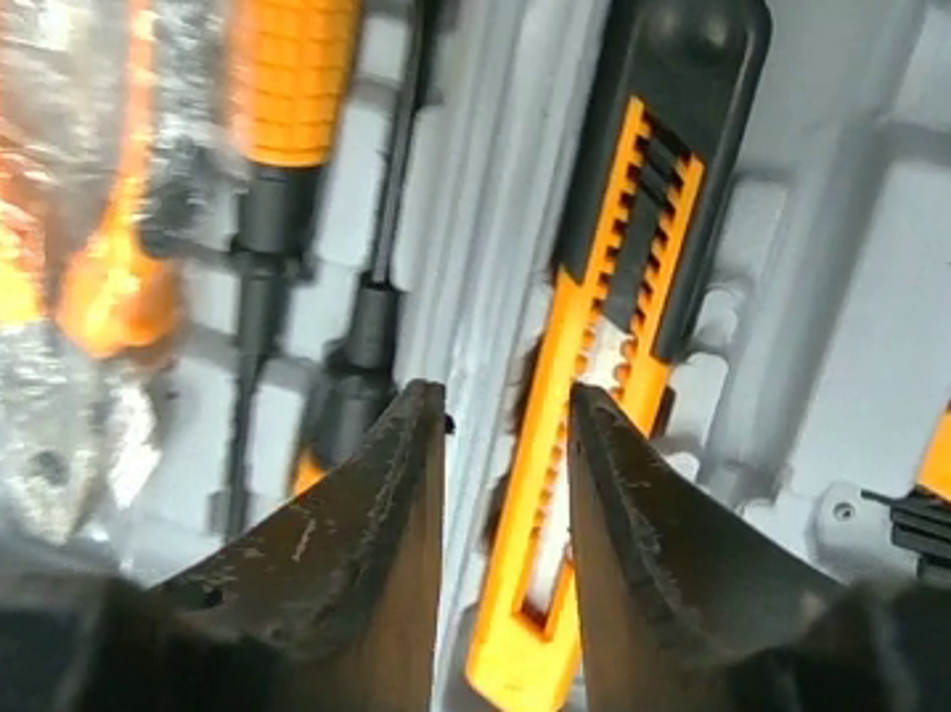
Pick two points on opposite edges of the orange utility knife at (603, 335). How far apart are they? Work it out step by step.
True size ≈ 2.4 cm
Opposite edges: (550, 324), (680, 353)
Apparent size = √((680 − 550)² + (353 − 324)²) = 133 px
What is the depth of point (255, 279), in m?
0.201
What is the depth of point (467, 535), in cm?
21.0
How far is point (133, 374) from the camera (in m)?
0.213
